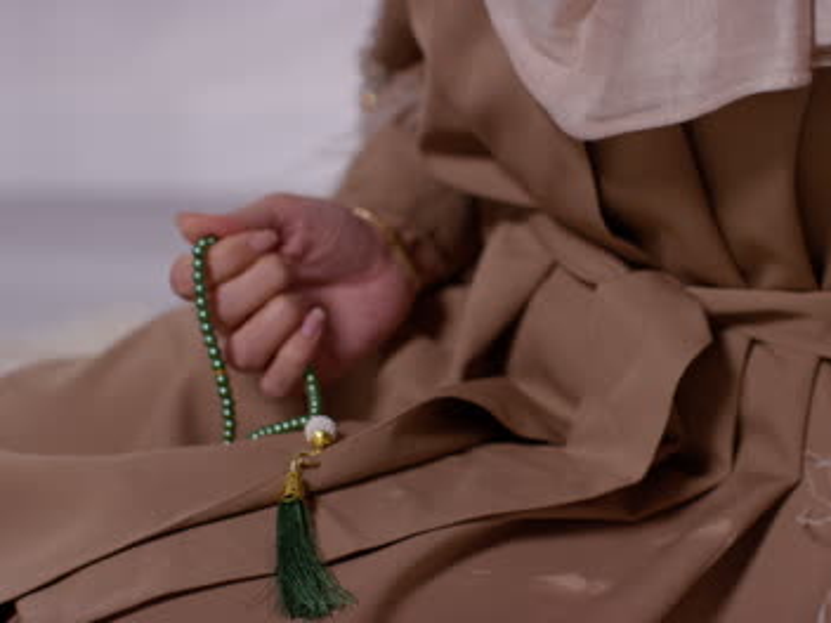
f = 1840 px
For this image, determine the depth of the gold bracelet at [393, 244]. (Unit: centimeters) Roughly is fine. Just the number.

92

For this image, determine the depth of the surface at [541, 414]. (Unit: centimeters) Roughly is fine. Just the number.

85

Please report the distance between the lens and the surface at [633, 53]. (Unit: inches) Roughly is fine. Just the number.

29

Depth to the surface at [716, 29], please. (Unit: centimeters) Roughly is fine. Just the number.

72

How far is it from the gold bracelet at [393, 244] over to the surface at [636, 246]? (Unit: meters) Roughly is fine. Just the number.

0.15

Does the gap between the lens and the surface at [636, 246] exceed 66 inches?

No.

